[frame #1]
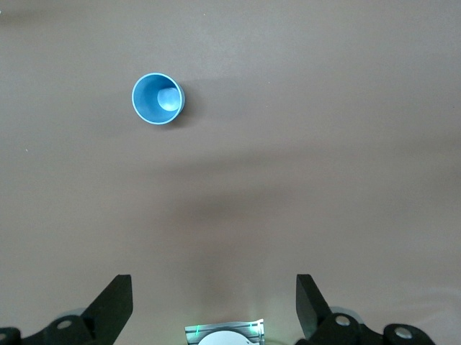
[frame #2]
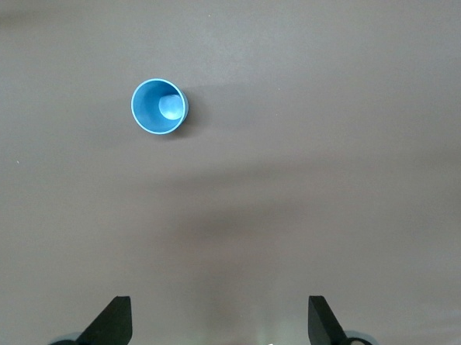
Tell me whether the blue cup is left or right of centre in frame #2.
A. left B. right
A

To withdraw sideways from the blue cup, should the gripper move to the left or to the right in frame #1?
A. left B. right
B

